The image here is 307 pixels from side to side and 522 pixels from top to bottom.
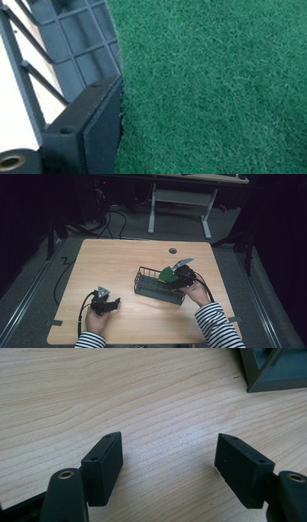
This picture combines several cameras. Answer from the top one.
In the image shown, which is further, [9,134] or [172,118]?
[9,134]

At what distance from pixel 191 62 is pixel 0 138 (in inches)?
6.87

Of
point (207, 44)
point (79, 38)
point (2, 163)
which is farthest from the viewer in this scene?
point (79, 38)

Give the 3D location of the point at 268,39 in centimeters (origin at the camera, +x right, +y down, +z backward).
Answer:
(3.3, -1.4, -8.7)

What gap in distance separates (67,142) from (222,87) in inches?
1.64

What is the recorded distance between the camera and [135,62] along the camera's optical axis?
0.092 meters

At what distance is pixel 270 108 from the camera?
81 millimetres

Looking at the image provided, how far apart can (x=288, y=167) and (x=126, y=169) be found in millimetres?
42

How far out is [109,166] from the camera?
0.083 metres

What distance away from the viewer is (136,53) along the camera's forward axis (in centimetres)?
9.3

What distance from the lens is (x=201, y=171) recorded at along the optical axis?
7.9 cm

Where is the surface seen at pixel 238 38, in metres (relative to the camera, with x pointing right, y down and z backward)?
(0.025, -0.014, -0.089)

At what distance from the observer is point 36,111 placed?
0.117m

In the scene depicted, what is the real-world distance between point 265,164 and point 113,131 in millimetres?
41

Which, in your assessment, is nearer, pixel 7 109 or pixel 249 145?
pixel 249 145

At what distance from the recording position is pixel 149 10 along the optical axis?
3.80 inches

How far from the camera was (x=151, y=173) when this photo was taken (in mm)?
81

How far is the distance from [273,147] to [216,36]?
0.114ft

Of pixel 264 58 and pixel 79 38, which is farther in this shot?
pixel 79 38

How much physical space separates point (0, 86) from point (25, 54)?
2.7 cm

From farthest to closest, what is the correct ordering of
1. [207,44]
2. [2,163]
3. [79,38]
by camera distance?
[79,38] → [207,44] → [2,163]

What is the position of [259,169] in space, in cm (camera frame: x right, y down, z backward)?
(2.7, 2.1, -7.7)

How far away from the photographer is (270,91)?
0.270 feet
